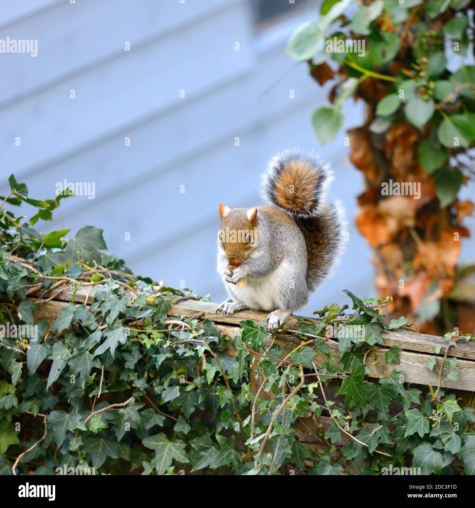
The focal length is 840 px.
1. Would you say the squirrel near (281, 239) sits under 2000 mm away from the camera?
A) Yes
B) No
A)
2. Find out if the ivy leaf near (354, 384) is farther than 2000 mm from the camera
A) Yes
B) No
B)
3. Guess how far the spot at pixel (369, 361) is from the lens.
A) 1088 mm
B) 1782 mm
A)
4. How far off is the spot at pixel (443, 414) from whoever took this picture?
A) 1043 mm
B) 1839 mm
A)
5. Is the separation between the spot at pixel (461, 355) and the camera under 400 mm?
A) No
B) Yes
A)
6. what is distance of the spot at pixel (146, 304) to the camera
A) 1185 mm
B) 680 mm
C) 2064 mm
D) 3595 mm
A)
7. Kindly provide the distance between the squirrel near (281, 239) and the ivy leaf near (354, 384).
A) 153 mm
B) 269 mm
B)
